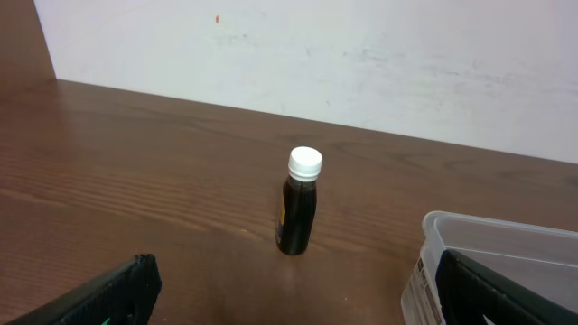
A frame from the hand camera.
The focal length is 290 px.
In an upside-down mirrored copy of this picture, flipped only top to bottom, which half holds the part of the container located at (528, 252): right or left?

right

If I add a logo on one half, which half keeps it off the part of the container located at (528, 252), left or right?

left

